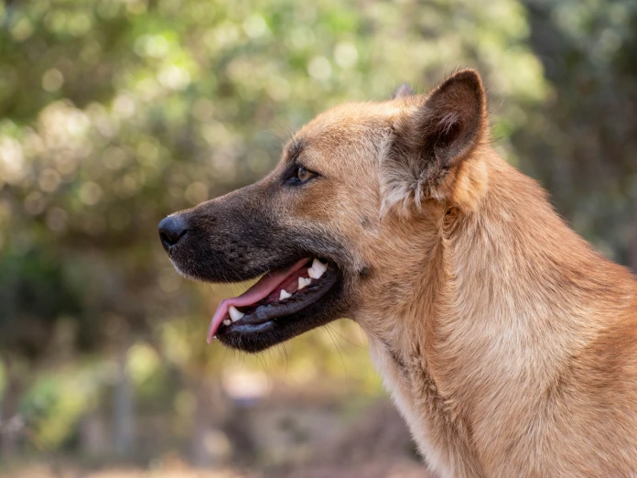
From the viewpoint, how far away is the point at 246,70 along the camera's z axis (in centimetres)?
966

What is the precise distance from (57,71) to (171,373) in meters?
11.2

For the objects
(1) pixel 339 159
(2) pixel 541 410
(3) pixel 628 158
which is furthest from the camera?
(3) pixel 628 158

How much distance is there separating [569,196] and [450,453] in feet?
36.8

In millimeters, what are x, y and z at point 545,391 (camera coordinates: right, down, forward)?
(843, 564, 2928)

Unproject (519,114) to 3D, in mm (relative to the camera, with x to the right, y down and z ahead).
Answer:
(3337, -2075, 13133)

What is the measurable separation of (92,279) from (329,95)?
30.8ft

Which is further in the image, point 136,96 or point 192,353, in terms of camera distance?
point 192,353

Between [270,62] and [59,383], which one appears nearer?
[270,62]

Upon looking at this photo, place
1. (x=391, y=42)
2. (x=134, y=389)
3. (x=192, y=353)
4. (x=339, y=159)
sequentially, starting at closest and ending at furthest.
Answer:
(x=339, y=159) → (x=391, y=42) → (x=192, y=353) → (x=134, y=389)

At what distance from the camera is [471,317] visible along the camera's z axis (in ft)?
10.2

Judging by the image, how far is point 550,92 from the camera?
1359 cm

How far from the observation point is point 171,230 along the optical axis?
356 centimetres

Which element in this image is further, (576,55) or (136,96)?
(576,55)

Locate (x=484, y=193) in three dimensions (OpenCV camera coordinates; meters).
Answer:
(0.68, -0.18, 3.22)

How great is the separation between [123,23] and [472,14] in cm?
660

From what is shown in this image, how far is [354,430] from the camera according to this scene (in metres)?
7.82

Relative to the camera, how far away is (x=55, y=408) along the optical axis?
26.4 m

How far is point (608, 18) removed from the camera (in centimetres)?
1238

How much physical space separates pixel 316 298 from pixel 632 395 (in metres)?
1.34

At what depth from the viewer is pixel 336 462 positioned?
23.8ft

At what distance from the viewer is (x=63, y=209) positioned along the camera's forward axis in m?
12.8

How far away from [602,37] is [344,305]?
35.0ft
